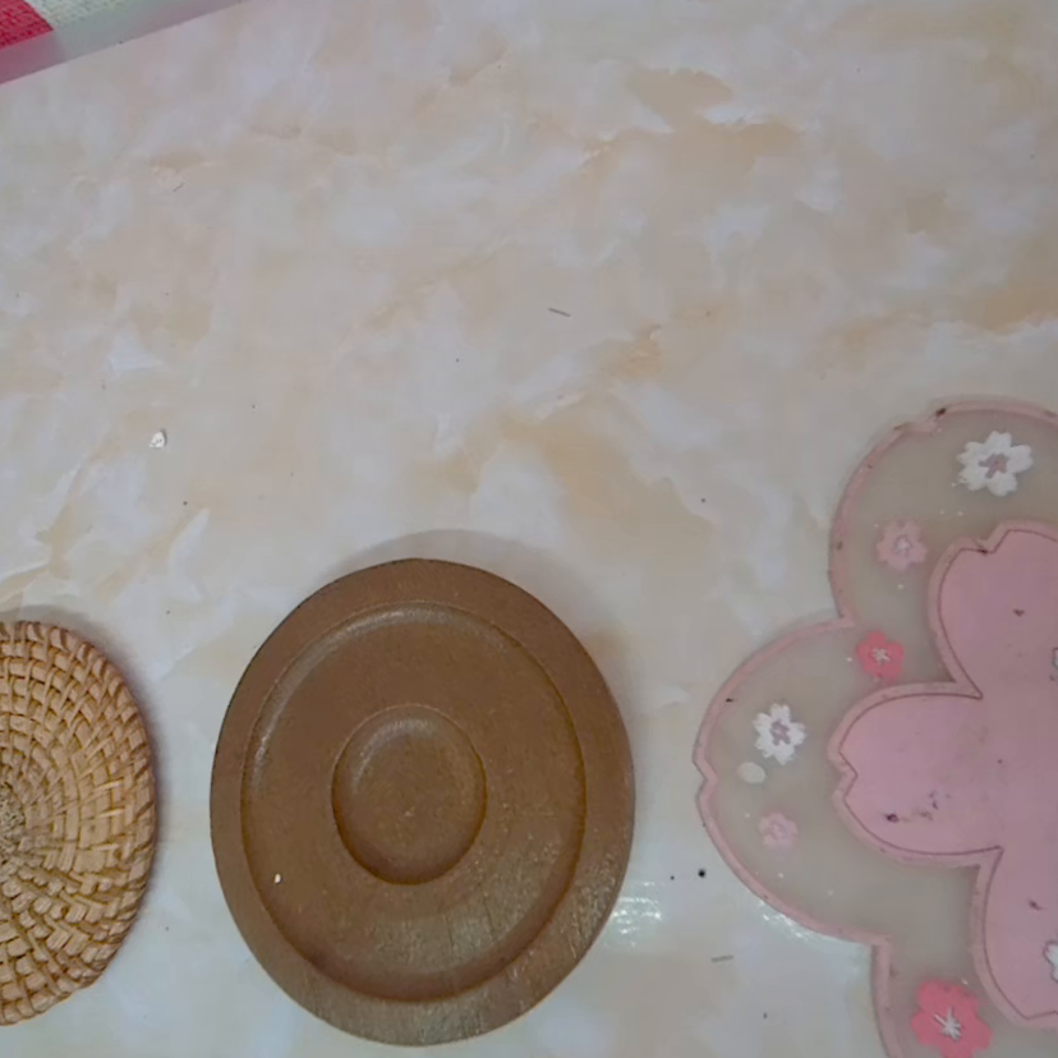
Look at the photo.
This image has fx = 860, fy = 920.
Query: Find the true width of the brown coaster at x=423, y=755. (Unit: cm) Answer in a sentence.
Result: A gripper closing on the brown coaster at x=423, y=755 needs an opening of about 10.8 centimeters.
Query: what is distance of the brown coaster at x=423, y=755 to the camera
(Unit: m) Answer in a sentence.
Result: The brown coaster at x=423, y=755 sits 0.215 meters from the camera.
